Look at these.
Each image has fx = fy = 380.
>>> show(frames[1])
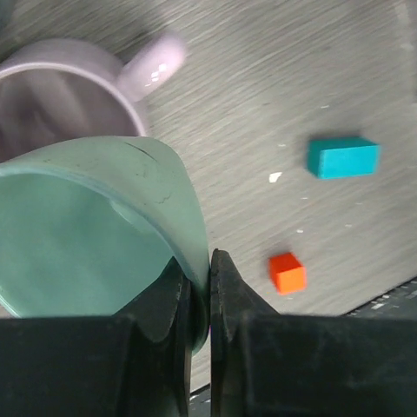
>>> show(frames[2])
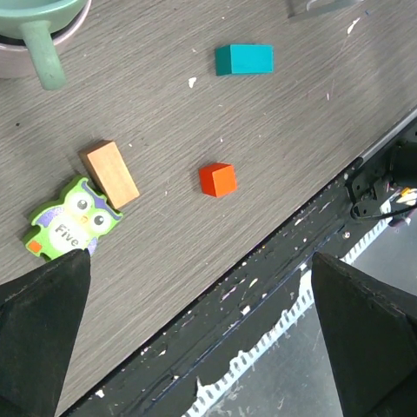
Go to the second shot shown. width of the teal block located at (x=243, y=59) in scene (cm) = 2.7
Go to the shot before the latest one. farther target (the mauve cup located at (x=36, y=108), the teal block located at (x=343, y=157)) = teal block
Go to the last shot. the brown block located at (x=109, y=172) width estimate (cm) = 2.7
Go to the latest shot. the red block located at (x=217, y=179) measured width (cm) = 3.5
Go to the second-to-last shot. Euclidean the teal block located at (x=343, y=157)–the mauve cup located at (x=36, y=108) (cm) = 22.7
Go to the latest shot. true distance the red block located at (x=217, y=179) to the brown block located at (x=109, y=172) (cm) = 10.3
